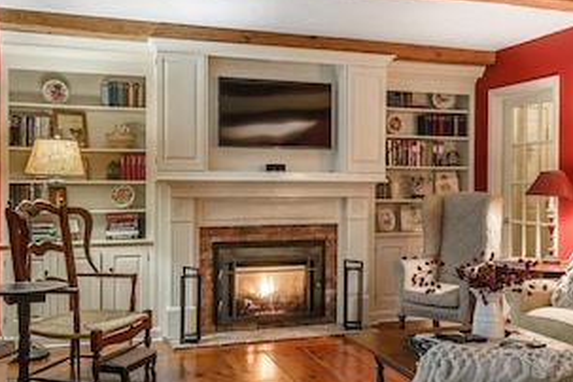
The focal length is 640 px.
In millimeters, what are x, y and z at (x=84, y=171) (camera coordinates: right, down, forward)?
(-1481, -146, 4740)

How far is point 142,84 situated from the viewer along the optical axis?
17.1 ft

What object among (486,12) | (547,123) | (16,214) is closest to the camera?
(16,214)

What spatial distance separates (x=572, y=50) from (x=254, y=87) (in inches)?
97.8

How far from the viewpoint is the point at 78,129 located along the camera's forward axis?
16.7 feet

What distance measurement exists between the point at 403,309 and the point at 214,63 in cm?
247

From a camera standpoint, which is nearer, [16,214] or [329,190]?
[16,214]

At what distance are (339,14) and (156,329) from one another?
2785mm

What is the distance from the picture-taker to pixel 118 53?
200 inches

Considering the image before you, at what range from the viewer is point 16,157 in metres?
4.91

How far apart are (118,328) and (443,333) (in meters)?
1.85

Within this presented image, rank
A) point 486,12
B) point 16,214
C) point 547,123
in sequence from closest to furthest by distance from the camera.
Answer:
point 16,214, point 486,12, point 547,123

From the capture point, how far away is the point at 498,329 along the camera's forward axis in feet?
9.01

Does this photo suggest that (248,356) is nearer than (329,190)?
Yes

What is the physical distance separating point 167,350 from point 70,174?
1.46m

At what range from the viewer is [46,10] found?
448 cm

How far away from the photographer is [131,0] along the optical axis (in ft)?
13.8

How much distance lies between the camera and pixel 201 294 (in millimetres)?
5079

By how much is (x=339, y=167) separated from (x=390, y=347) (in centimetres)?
266

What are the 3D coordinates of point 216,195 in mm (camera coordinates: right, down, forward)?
(-552, 38, 5105)

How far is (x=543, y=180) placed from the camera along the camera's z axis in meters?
4.45

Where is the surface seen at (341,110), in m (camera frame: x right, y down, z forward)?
(0.47, -0.68, 5.39)

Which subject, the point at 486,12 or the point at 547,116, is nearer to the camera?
the point at 486,12
